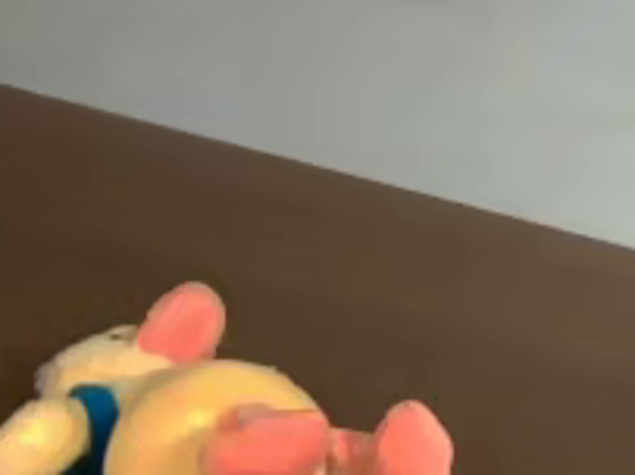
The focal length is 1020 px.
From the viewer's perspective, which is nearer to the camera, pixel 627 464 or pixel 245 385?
pixel 245 385

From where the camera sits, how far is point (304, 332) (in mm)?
460

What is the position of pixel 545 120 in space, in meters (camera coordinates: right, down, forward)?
(0.132, -0.068, 0.584)

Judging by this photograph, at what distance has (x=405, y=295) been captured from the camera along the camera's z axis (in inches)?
19.80

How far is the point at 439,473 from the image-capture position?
0.29 metres

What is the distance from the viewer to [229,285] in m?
0.49

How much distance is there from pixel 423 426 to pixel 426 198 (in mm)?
333

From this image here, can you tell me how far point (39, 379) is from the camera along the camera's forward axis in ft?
1.24

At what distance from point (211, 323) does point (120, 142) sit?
11.05 inches

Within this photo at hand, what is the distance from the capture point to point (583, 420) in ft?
1.40

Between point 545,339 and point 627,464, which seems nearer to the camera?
point 627,464

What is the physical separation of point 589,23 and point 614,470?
10.55 inches

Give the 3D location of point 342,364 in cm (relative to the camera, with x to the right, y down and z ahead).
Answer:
(1.2, 5.4, 44.1)

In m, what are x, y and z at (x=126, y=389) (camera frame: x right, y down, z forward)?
(-0.057, 0.047, 0.328)

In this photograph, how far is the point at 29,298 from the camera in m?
0.45

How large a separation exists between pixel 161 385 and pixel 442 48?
13.18 inches

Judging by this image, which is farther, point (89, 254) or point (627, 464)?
point (89, 254)

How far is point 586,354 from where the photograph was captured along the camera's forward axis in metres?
0.48

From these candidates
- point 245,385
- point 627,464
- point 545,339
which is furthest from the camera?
point 545,339

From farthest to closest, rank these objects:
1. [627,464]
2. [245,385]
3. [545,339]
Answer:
[545,339]
[627,464]
[245,385]

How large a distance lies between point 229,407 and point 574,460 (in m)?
0.17

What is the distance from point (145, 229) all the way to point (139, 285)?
5.2 cm

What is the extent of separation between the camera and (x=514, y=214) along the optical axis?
2.004 ft
